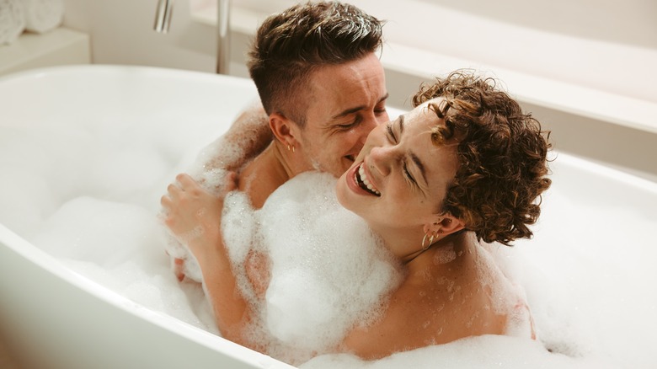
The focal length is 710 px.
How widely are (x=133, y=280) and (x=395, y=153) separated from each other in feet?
2.53

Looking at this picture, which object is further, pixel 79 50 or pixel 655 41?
pixel 79 50

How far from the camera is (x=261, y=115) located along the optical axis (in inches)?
75.1

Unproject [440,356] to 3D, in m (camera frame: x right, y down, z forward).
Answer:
(0.22, 0.34, 1.39)

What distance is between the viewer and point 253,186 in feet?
5.83

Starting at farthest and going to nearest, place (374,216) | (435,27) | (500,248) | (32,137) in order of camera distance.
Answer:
1. (435,27)
2. (32,137)
3. (500,248)
4. (374,216)

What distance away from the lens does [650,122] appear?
2166 millimetres

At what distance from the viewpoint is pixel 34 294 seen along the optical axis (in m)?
1.51

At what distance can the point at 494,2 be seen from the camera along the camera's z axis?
95.3 inches

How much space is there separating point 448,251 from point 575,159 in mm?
812

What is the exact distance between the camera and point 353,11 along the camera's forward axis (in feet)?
5.51

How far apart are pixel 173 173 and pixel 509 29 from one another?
4.04 ft

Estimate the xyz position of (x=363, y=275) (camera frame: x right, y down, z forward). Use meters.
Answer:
(0.08, 0.20, 1.54)

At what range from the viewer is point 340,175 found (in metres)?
1.68

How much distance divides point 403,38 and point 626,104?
0.82 meters

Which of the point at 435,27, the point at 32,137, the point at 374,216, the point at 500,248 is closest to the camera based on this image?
the point at 374,216

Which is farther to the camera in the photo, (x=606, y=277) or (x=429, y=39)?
(x=429, y=39)

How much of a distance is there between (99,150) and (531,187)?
1.48 m

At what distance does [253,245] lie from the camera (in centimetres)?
168

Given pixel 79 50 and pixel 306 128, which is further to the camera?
pixel 79 50

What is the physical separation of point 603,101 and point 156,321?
64.0 inches

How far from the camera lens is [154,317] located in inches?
52.7

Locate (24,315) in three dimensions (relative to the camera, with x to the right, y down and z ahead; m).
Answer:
(-0.68, 0.29, 1.59)
